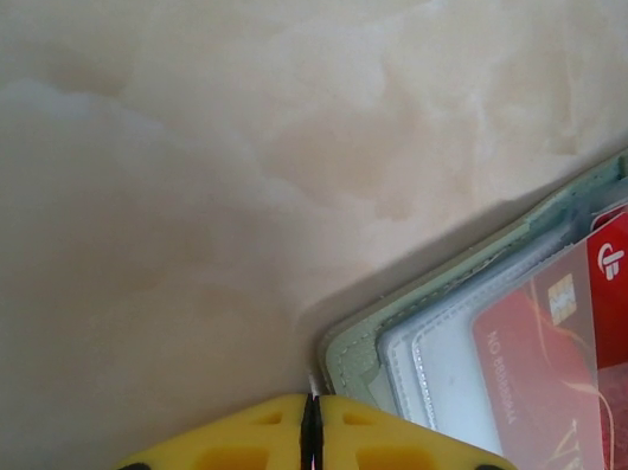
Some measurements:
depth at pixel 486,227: 11.0 cm
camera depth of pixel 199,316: 7.9 cm
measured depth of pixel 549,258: 10.7 cm
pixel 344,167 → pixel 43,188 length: 5.0 cm
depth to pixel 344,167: 8.8 cm
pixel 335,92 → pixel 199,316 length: 4.6 cm
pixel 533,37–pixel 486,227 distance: 4.4 cm
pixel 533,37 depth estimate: 10.6 cm
